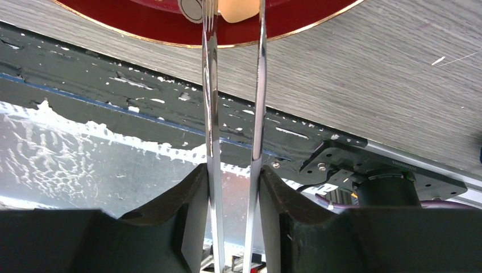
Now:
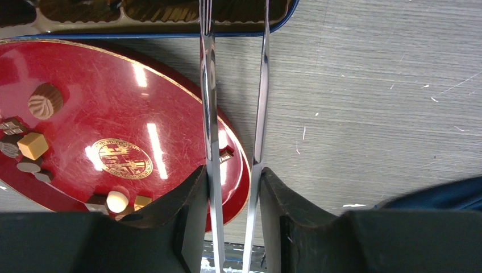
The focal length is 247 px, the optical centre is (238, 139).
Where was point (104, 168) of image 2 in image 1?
out of view
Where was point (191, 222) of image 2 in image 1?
on the gripper
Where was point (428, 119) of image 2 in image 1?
out of view
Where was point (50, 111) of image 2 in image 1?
out of view
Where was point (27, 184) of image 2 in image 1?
out of view
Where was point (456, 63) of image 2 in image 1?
out of view
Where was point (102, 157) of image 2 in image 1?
out of view
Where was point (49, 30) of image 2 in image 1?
out of view
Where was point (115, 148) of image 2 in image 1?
out of view
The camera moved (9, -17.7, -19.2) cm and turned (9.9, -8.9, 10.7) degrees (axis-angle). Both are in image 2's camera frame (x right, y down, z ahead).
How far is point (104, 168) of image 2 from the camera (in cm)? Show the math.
Same point in image 1: out of view, so can't triangulate
Depth by eye ≈ 30.1 cm
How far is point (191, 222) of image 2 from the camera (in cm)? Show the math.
Same point in image 1: it moves with the camera, so can't triangulate
Depth by eye ≈ 8.9 cm
